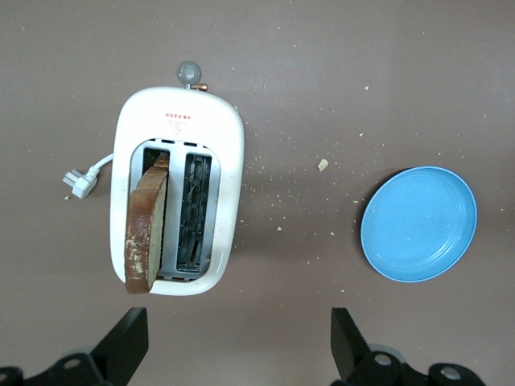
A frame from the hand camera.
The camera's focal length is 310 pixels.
Prompt: Project the fingertip-to-slice seen at (146, 211) vector onto the approach axis: how long is it? Give it in centimetres. Roughly is fine. Don't use digits.
Response: nine centimetres

Prompt: left or right for the slice seen at (146, 211)
Response: left

Prompt: What vertical correction in the tool frame aligns the tool tip with the slice seen at (146, 211)? Give it in centimetres. Roughly is fine. Don't use digits.
Response: up: four centimetres

